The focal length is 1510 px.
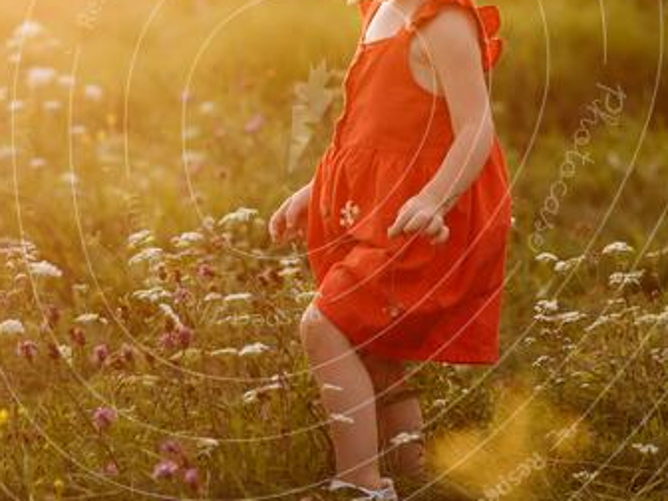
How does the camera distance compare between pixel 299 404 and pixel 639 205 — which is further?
pixel 639 205

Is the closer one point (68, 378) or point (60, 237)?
point (68, 378)

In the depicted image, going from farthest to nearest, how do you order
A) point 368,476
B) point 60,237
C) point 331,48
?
point 331,48 > point 60,237 > point 368,476

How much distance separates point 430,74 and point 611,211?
2374 millimetres

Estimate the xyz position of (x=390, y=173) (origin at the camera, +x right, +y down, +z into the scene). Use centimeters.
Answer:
(14, -19, 370)

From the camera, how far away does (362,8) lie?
4.16 m

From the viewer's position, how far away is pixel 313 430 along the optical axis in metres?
3.93

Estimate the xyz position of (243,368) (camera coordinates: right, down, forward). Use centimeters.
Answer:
(-25, 32, 415)

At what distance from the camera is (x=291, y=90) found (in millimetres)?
6412

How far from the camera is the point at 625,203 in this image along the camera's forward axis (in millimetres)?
6051

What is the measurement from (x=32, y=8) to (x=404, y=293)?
14.8 feet

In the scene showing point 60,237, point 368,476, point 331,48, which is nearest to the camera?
point 368,476

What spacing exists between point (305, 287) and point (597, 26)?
3.17 meters

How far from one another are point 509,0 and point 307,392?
157 inches

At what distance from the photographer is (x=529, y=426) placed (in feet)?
13.9

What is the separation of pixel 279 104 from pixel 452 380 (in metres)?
2.43

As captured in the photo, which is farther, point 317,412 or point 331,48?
point 331,48

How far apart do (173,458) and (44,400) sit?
53 cm

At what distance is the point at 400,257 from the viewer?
143 inches

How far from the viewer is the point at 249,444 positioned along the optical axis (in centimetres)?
384

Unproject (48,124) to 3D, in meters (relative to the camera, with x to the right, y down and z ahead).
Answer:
(-1.15, -0.51, 6.05)

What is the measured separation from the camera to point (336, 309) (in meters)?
3.67

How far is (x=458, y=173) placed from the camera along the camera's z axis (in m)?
3.54
